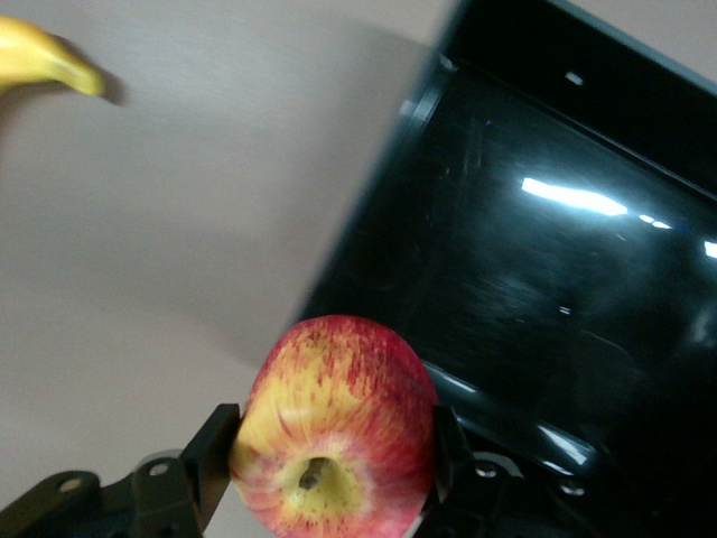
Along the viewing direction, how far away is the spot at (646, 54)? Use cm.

17 cm

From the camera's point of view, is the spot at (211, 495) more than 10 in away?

nope

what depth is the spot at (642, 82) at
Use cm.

19 cm

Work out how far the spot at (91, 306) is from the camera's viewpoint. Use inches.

13 in

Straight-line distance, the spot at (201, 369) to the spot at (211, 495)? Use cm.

22 cm

